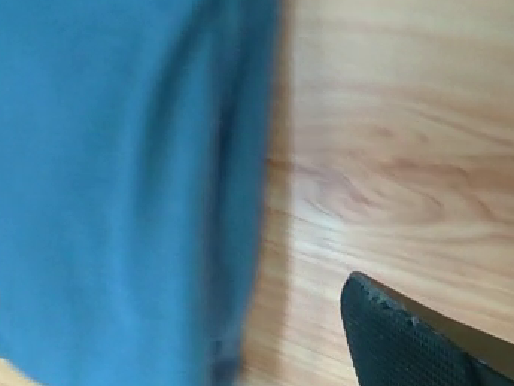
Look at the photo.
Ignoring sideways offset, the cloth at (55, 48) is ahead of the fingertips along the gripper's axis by 0.100 m.
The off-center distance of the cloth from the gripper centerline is 0.042 m to the left.
